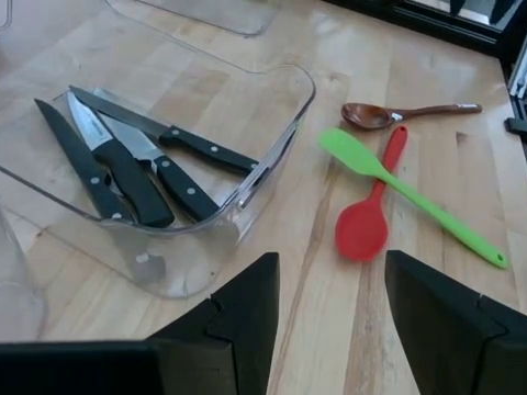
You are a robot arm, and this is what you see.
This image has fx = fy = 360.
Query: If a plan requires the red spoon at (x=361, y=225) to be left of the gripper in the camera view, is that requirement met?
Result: no
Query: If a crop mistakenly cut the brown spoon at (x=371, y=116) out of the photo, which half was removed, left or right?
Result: right
